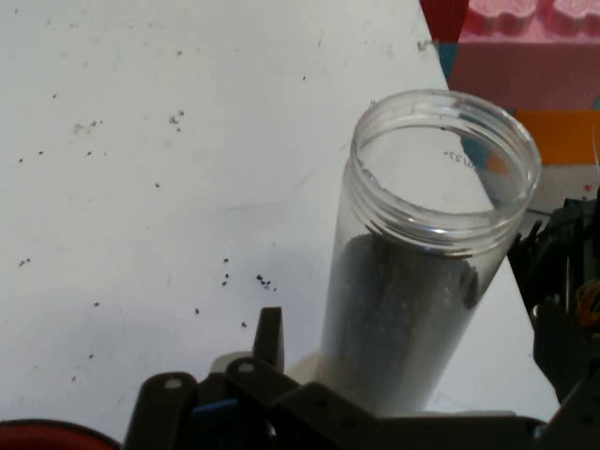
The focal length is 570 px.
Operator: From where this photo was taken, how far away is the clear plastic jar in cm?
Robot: 22.4 centimetres
